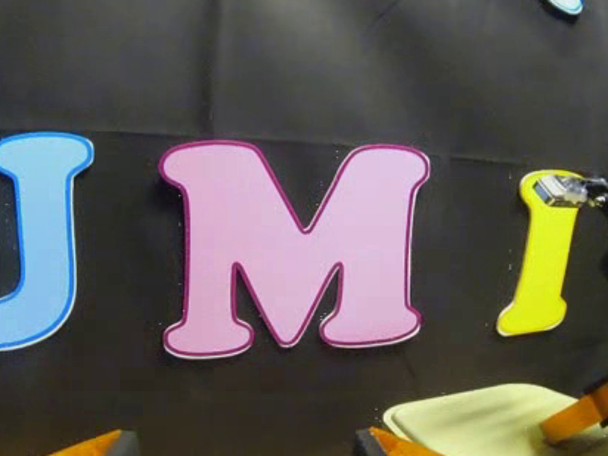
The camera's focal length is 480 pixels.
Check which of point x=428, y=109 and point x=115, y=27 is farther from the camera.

Point x=428, y=109.

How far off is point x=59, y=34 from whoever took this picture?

51.1 cm.

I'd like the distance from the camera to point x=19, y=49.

49.5 cm.

